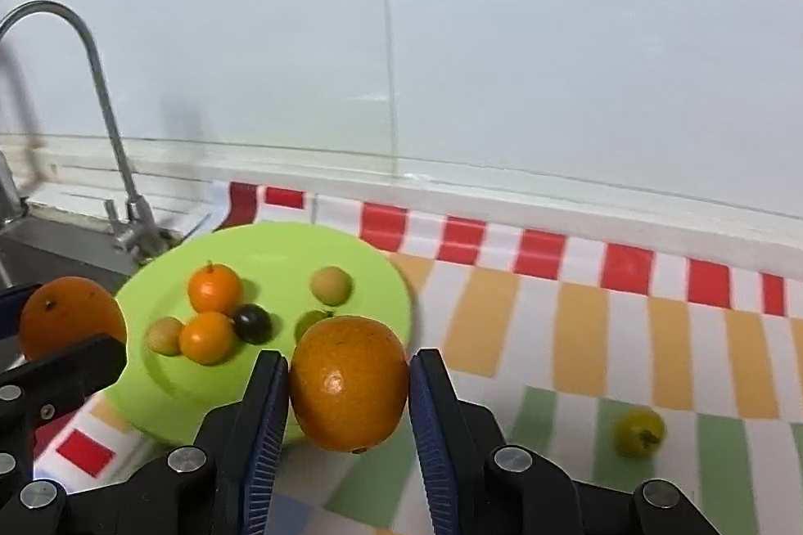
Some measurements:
> Moving the lime green plate at (x=165, y=395) toward the yellow-green fruit at (x=638, y=436): is that a move to the left or to the right in this view?
right
> Does the smaller orange at (x=206, y=339) appear to the left or to the right of the yellow-green fruit at (x=638, y=436) in the frame?
left
> To get the smaller orange at (x=206, y=339) to the yellow-green fruit at (x=638, y=436), which way does it have to go in the frame: down or up?
down
> For grasp planning: is the width of the smaller orange at (x=206, y=339) less than 7 centimetres?
yes
